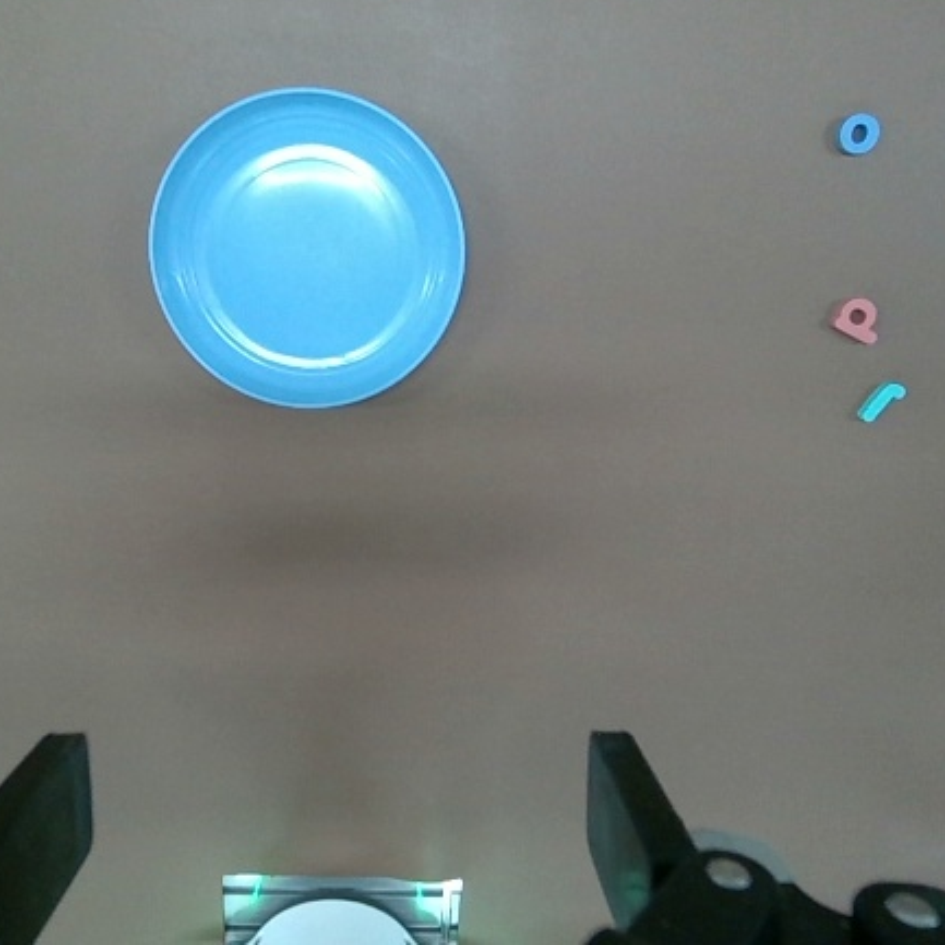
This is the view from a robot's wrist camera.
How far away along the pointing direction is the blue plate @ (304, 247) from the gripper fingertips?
39.4 cm
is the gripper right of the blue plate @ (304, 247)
Yes
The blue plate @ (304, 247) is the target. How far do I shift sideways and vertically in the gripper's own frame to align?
4.9 cm left / 14.6 cm up
